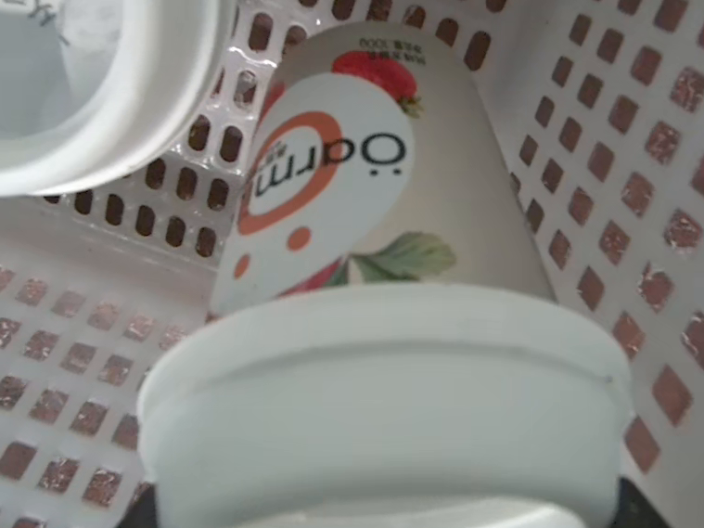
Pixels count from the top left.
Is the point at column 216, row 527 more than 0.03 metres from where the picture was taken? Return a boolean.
True

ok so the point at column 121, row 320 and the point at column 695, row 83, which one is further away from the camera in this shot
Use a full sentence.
Between the point at column 121, row 320 and the point at column 695, row 83, the more distant from the lens is the point at column 121, row 320.

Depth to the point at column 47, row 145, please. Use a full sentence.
The range from the camera to the point at column 47, row 145 is 0.101 metres.

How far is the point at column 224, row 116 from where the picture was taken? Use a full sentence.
From where the picture was taken, the point at column 224, row 116 is about 0.177 metres away.

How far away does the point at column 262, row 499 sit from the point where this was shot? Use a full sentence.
From the viewpoint of this photo, the point at column 262, row 499 is 0.074 metres away.

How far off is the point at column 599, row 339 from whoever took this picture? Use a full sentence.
The depth of the point at column 599, row 339 is 0.080 metres.

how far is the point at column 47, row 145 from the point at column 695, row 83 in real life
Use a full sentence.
The point at column 695, row 83 and the point at column 47, row 145 sit about 0.111 metres from each other.

